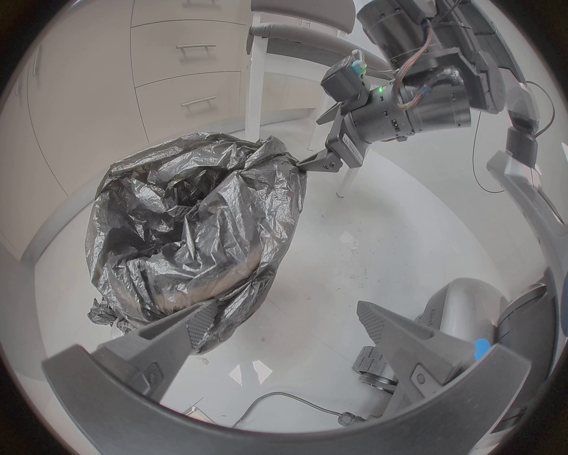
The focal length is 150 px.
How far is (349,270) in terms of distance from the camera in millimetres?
390

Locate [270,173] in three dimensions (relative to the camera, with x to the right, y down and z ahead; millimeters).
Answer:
(-12, -49, 134)

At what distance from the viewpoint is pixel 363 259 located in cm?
41.8

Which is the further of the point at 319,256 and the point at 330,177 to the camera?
the point at 330,177

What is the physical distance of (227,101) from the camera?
1.829 ft

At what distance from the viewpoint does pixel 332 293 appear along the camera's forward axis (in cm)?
34.6

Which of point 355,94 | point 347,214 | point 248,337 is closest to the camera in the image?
point 355,94

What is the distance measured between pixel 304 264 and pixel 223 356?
27.5cm

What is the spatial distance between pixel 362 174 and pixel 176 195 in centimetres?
82.4

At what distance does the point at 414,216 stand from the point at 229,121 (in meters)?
1.058

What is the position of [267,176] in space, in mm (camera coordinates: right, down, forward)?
(-14, -45, 131)

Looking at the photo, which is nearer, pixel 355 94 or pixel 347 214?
pixel 355 94

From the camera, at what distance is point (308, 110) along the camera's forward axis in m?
1.090

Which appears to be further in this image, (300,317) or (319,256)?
(319,256)

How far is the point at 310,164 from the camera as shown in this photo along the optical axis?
17.4 centimetres

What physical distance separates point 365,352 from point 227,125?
1.026m

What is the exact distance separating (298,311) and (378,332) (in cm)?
27.7

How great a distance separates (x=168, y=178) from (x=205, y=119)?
643 mm

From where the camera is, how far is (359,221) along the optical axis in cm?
51.0

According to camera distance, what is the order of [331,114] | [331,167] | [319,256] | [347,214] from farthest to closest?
[347,214] → [319,256] → [331,114] → [331,167]

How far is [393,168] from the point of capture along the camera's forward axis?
0.891 metres

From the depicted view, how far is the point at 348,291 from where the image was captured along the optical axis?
1.164ft

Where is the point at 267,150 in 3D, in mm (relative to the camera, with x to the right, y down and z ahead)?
(-16, -75, 139)
